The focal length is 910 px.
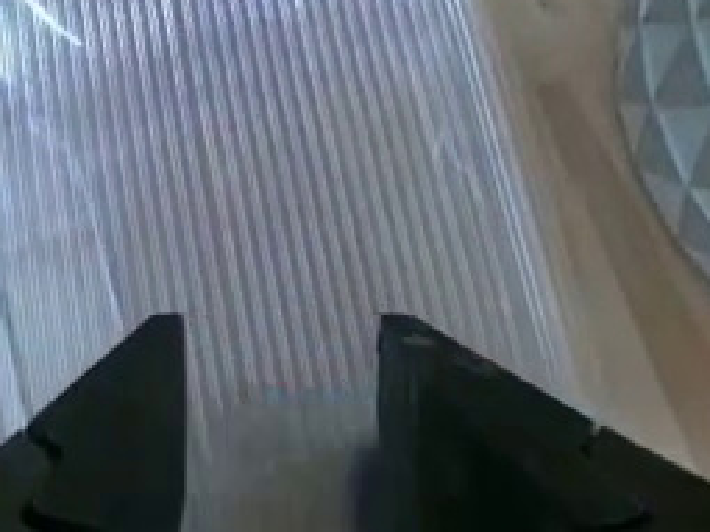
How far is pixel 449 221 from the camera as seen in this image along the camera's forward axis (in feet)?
0.597

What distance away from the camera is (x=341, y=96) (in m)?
0.184

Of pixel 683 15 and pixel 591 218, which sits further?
pixel 591 218

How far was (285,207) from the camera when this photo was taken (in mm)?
177

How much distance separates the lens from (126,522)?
2.66 inches

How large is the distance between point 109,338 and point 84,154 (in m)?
0.037

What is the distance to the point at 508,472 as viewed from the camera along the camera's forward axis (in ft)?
0.241

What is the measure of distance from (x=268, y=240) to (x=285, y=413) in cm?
3.3

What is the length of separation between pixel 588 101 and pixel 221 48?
0.249 feet

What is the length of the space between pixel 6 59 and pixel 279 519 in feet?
0.341

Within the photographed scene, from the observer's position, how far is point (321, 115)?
182mm

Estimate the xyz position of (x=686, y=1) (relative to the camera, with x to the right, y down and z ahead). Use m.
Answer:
(0.055, -0.045, 0.160)

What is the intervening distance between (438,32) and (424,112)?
0.019 meters

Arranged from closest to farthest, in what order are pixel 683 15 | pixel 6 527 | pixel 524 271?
pixel 6 527, pixel 683 15, pixel 524 271

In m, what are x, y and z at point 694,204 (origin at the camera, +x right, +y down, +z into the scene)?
(0.059, -0.011, 0.172)

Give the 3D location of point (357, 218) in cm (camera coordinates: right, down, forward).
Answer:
(0.0, -0.9, 17.9)

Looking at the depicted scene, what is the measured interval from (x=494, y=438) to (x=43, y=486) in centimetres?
3.6

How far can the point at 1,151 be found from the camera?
16.9cm

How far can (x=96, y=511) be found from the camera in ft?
0.203

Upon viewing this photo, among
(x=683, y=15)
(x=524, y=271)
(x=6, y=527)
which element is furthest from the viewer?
(x=524, y=271)

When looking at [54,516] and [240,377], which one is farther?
[240,377]

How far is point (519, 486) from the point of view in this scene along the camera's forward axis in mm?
72
